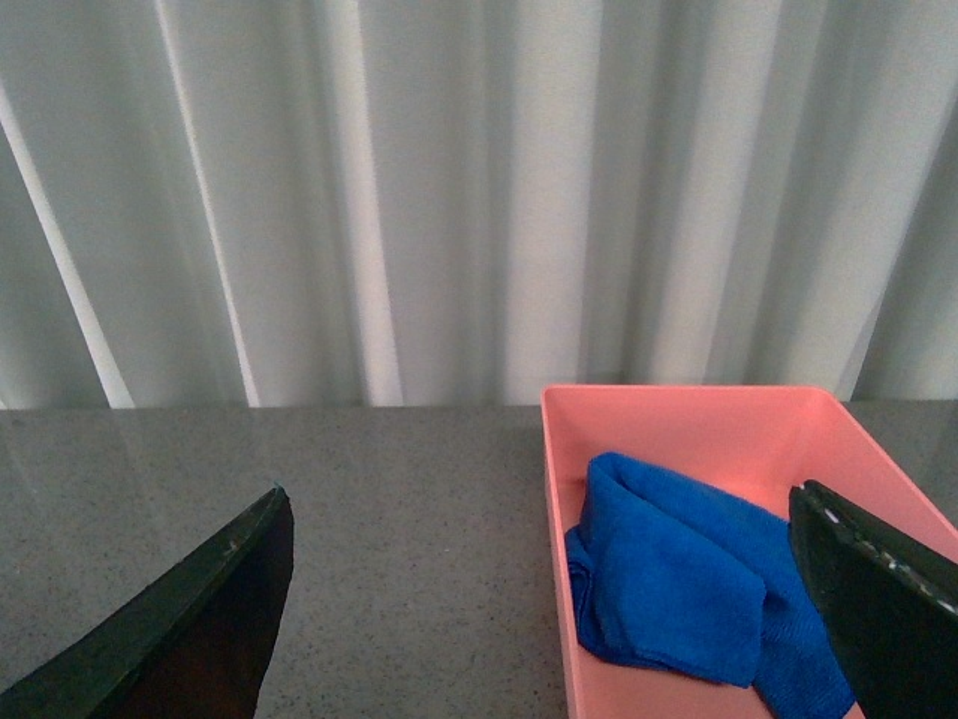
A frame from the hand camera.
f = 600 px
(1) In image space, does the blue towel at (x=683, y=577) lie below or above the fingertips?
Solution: below
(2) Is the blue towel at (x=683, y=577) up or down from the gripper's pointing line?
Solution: down
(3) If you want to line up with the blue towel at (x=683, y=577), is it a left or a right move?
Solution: right
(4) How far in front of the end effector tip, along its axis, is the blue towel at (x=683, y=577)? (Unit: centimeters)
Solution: 19.1
